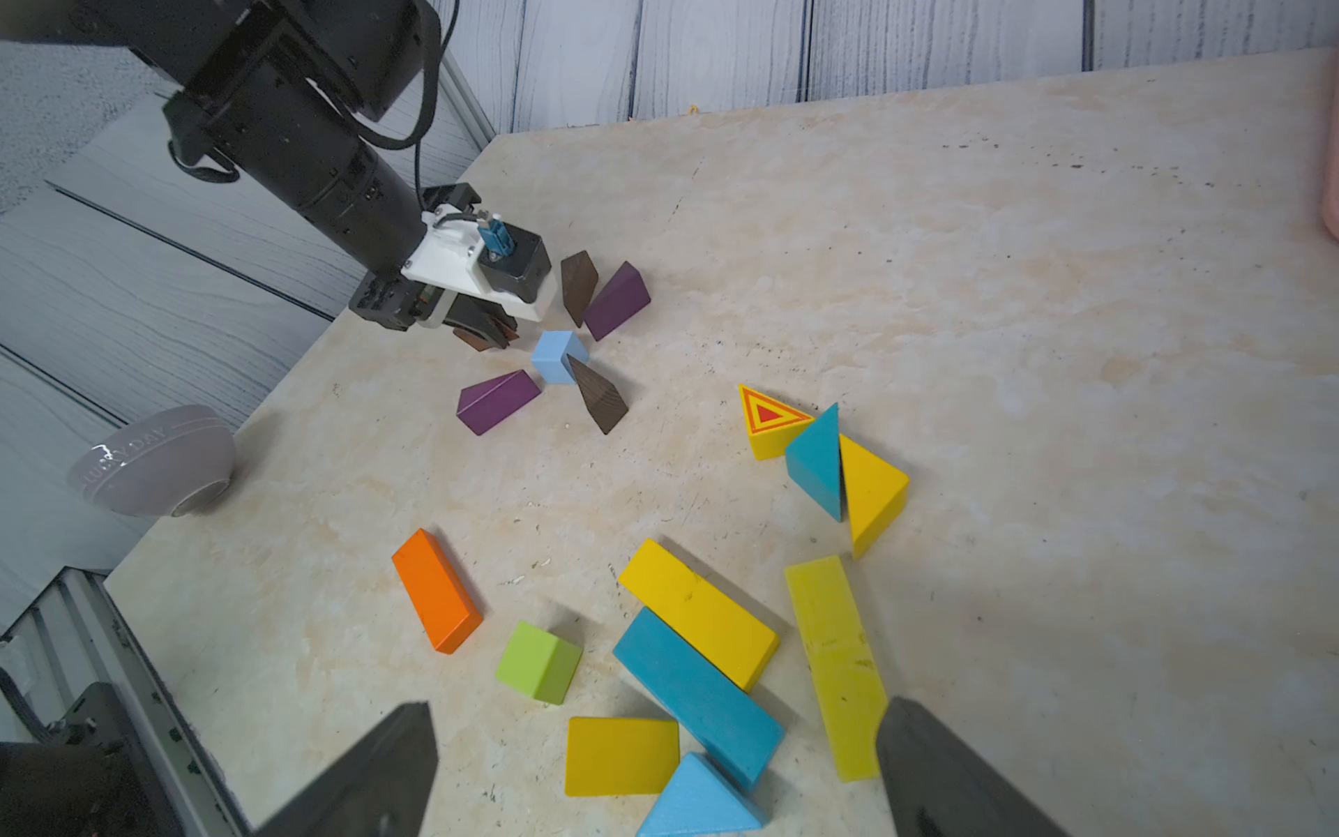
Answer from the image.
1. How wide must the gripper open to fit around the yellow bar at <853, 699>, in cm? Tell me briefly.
To fit around the yellow bar at <853, 699>, the fingers should spread 2.8 centimetres.
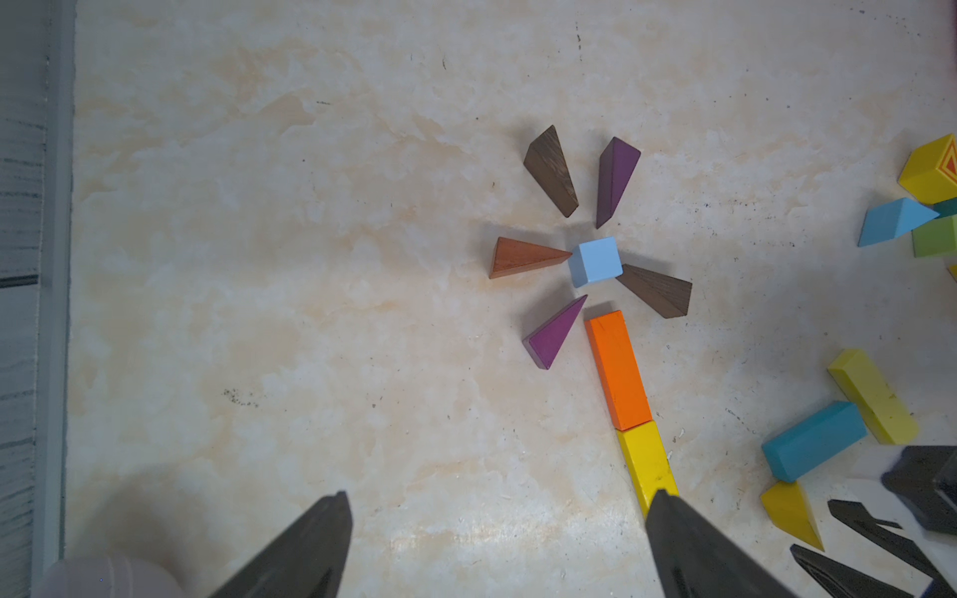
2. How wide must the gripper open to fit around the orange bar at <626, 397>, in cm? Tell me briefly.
To fit around the orange bar at <626, 397>, the fingers should spread 3.2 centimetres.
